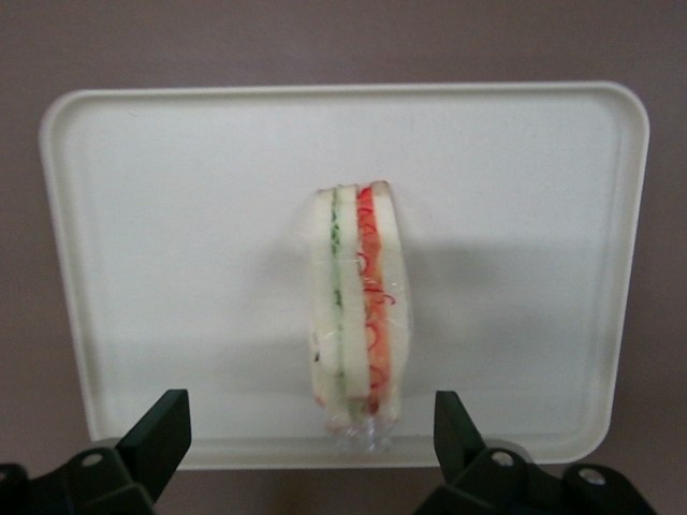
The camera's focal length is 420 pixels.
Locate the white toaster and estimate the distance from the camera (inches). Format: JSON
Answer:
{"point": null, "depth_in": null}
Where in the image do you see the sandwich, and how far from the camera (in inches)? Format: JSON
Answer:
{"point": [357, 322], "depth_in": 8.5}
